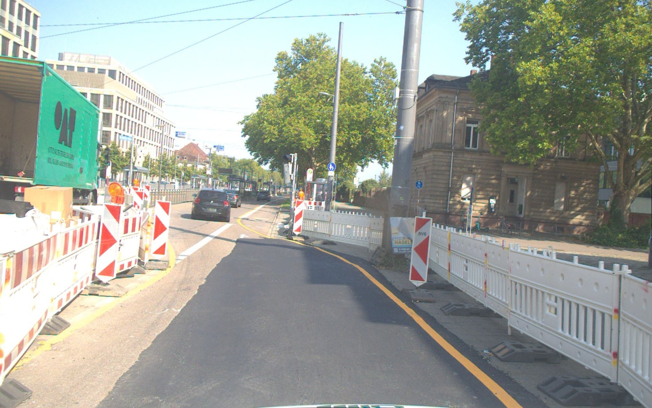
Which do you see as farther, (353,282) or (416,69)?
(416,69)

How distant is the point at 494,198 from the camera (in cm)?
4159

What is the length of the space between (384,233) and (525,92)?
70.4 ft

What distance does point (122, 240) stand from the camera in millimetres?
8664

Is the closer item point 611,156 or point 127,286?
point 127,286

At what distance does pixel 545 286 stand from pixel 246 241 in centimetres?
1214

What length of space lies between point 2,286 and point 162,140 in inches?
1236

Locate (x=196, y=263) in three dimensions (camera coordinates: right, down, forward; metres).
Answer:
(-2.94, 1.31, 11.99)

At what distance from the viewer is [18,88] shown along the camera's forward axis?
15.4 meters

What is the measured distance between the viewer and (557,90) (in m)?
30.7

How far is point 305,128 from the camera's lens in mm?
52949

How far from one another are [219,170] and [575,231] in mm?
41597

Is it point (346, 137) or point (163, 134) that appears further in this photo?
point (346, 137)

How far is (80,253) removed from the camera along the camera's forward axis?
7268 mm

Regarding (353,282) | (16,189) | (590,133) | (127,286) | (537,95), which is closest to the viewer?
(127,286)

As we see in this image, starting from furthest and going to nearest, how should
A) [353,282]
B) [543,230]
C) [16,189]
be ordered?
1. [543,230]
2. [16,189]
3. [353,282]

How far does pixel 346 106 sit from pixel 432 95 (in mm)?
16175

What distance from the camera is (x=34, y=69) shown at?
12.4m

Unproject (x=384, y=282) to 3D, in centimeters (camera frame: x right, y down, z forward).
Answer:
(94, 138, 967)

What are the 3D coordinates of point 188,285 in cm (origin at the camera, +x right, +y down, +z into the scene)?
(-240, 136, 924)

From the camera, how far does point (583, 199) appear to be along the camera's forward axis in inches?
1655

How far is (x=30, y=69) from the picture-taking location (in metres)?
12.4

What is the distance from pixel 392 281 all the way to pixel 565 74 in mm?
24298
